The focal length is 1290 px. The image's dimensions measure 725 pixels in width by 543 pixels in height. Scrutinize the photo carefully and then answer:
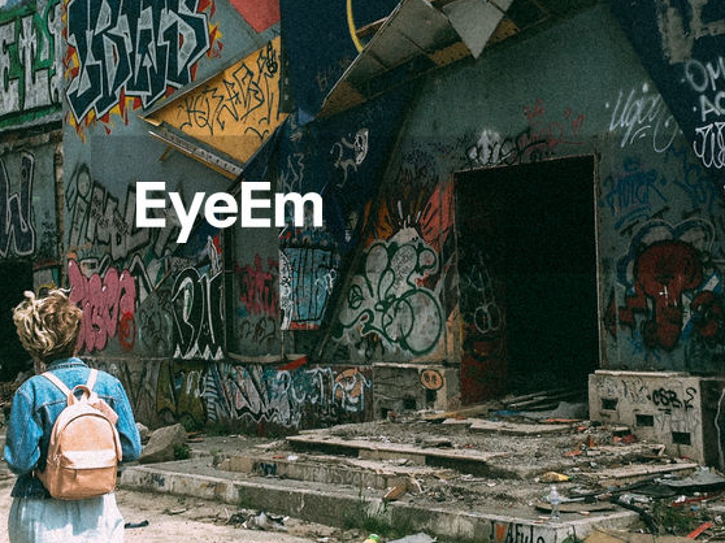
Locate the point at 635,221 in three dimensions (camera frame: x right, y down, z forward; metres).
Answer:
(2.08, -0.38, 9.84)

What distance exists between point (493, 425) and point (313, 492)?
6.45 ft

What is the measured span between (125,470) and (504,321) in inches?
143

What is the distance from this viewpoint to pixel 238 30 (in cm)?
1341

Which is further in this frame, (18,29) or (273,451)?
(18,29)

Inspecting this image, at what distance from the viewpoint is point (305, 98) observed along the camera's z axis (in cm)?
1256

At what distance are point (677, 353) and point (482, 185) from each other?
268cm

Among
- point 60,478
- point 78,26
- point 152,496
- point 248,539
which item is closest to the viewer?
point 60,478

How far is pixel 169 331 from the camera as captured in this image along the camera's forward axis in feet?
46.9

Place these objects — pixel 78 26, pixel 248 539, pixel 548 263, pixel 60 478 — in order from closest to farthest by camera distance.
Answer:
pixel 60 478 → pixel 248 539 → pixel 548 263 → pixel 78 26

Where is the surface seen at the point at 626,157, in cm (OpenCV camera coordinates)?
(202, -87, 986)

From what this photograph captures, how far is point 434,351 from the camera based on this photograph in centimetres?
1150

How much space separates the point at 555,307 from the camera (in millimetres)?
12970

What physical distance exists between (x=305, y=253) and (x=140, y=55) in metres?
3.58

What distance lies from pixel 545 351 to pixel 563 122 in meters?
3.19

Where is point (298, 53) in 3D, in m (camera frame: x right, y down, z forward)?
(-0.63, -2.15, 12.61)

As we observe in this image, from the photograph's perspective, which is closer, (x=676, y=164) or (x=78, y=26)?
(x=676, y=164)

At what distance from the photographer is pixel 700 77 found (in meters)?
9.30

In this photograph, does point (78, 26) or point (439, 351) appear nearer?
point (439, 351)

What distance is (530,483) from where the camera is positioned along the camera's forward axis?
8.72m

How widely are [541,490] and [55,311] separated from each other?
4.71m

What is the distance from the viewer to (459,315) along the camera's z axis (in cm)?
1133

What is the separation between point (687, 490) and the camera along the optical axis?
8.32m
